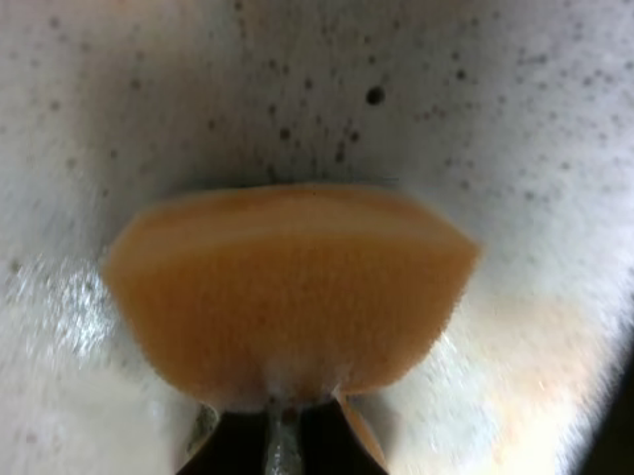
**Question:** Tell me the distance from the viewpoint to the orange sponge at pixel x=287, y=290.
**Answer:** ~63 mm

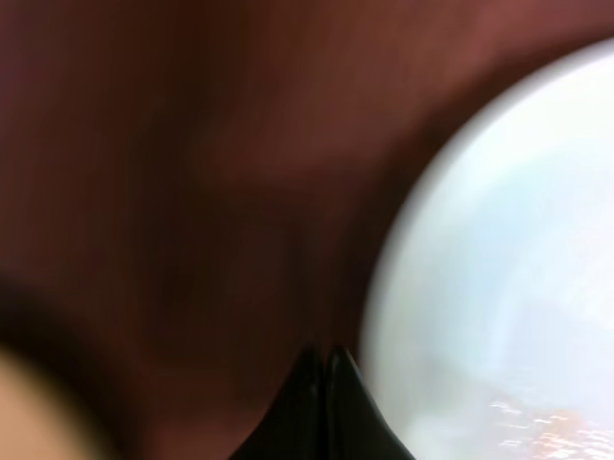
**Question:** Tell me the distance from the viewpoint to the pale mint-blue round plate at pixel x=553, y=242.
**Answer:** ~118 mm

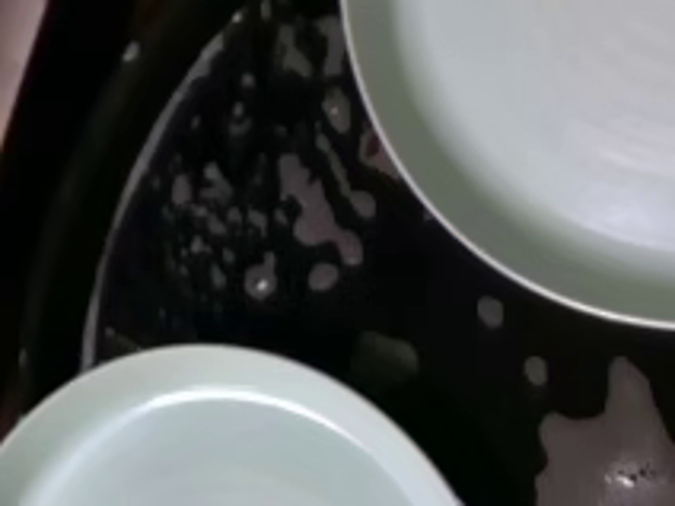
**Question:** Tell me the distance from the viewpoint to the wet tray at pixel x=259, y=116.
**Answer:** ~329 mm

